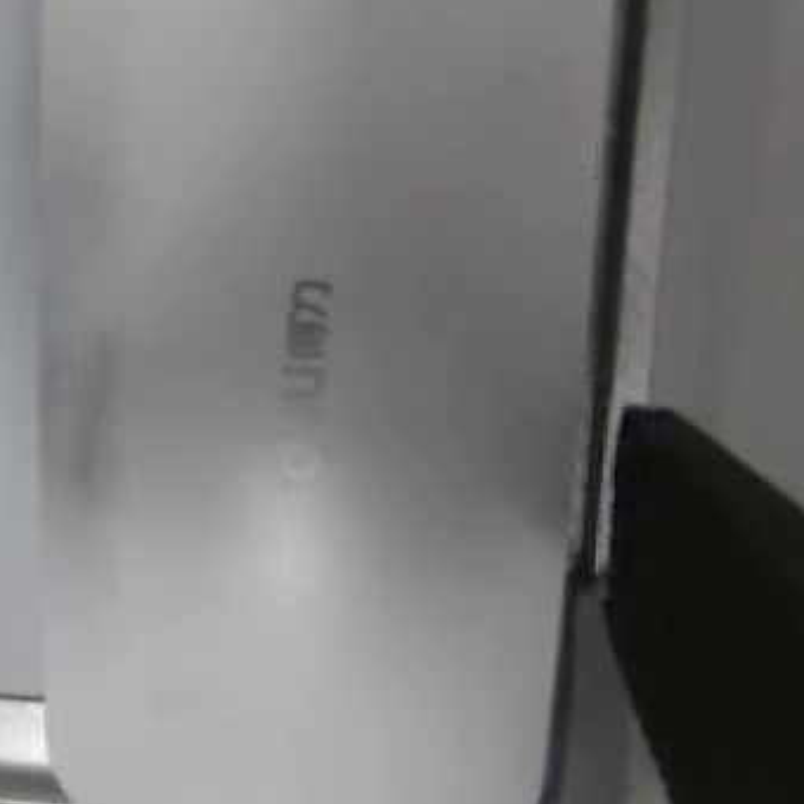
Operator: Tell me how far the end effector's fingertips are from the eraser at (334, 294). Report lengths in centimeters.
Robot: approximately 2.2 centimetres
